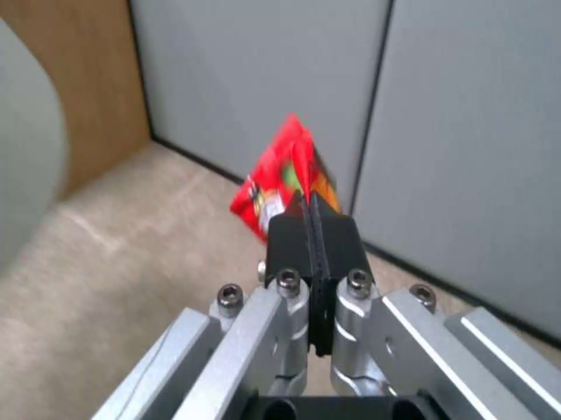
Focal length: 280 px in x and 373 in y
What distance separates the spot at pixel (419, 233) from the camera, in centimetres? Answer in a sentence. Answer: The spot at pixel (419, 233) appears at a camera distance of 54 centimetres.
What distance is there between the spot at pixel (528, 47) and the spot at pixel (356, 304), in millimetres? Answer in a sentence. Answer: As the crow flies, the spot at pixel (528, 47) to the spot at pixel (356, 304) is 428 millimetres.
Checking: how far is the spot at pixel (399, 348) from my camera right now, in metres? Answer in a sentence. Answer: The spot at pixel (399, 348) appears at a camera distance of 0.07 metres.
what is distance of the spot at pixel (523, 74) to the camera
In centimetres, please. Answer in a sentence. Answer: Along the camera's viewing axis, the spot at pixel (523, 74) is 37 centimetres out.
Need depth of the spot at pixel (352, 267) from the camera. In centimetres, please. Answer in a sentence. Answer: The spot at pixel (352, 267) lies at roughly 10 centimetres from the camera.
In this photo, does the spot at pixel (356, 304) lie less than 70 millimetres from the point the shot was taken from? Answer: no
